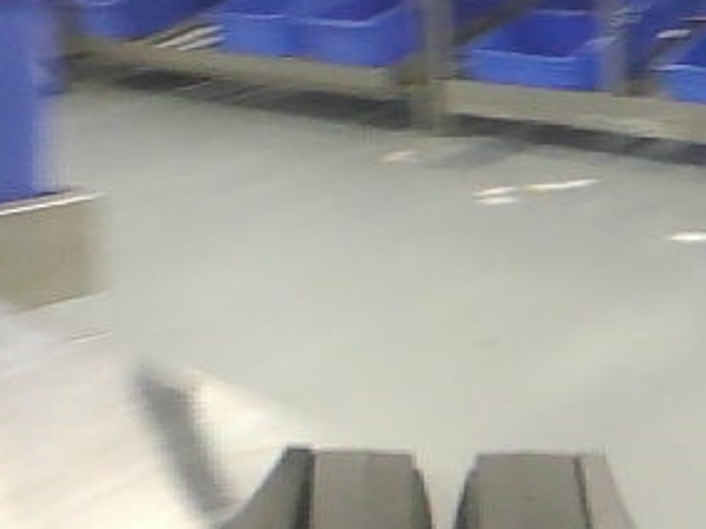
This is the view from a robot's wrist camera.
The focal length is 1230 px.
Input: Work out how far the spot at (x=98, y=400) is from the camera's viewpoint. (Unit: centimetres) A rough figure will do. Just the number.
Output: 53
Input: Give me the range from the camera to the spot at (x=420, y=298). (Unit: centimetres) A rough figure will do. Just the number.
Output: 263
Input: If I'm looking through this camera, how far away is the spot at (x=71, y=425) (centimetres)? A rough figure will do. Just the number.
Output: 51
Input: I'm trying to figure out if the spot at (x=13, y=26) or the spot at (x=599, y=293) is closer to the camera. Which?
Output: spot at (x=13, y=26)
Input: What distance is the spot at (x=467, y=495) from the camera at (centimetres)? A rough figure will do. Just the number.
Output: 11
